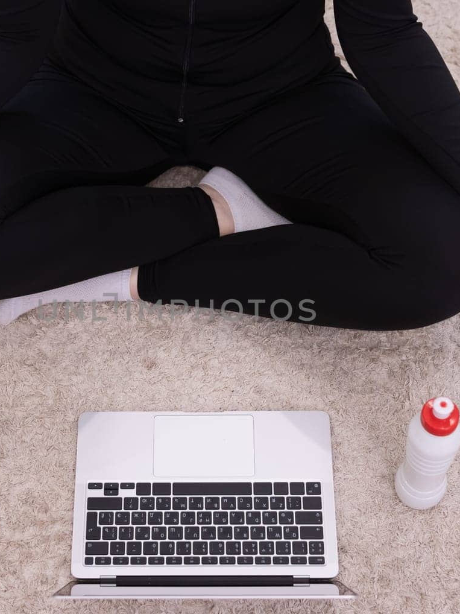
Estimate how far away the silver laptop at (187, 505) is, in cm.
104.2
